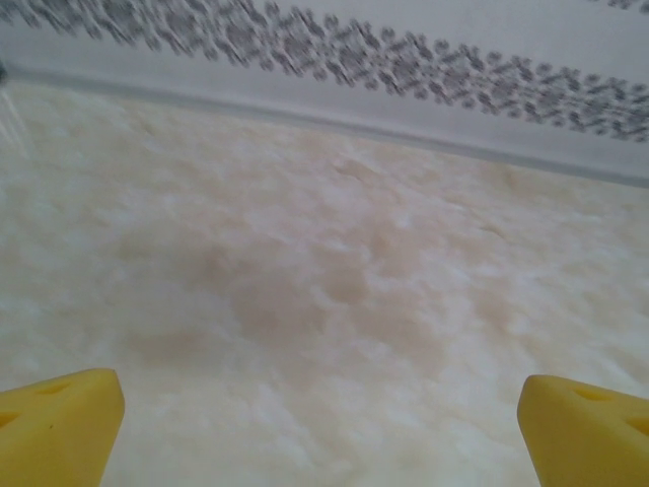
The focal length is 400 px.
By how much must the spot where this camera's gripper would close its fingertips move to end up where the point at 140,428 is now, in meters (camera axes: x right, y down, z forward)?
(-0.110, 0.077, 0.149)

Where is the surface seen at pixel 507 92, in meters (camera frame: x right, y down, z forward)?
(0.219, -0.178, 0.456)

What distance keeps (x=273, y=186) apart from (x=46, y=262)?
19.8cm

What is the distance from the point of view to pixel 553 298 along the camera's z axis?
1.211ft

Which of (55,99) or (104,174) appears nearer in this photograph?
(104,174)

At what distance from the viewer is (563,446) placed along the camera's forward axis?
80mm

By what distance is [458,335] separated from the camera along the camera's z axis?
326mm

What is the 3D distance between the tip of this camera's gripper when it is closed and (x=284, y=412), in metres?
0.188

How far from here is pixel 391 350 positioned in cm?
30.7

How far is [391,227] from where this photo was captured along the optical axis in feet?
1.258

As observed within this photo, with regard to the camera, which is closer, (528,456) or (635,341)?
(528,456)

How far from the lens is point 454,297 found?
34.8 cm

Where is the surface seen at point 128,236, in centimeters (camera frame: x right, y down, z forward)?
(-15.4, -0.8, 32.3)

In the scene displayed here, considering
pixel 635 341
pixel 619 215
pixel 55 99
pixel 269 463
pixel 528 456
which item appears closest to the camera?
pixel 269 463

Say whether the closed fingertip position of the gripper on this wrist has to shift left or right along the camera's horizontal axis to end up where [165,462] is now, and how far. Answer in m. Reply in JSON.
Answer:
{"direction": "left", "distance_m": 0.091}

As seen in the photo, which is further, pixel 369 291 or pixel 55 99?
pixel 55 99

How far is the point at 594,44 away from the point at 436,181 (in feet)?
0.695

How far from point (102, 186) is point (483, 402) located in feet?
1.180

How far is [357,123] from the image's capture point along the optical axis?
18.77 inches

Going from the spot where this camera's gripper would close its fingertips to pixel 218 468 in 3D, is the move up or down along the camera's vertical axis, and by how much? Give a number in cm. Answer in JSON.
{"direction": "down", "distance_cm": 9.9}

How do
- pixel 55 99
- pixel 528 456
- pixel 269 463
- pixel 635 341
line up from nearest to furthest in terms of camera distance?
1. pixel 269 463
2. pixel 528 456
3. pixel 635 341
4. pixel 55 99

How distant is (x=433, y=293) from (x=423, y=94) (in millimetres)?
246

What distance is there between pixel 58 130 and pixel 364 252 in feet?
1.032

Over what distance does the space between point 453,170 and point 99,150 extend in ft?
1.217

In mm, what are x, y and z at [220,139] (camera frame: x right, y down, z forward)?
(-101, -111, 413)

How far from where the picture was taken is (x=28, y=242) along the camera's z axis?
0.995 feet

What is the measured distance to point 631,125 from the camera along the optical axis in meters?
0.487
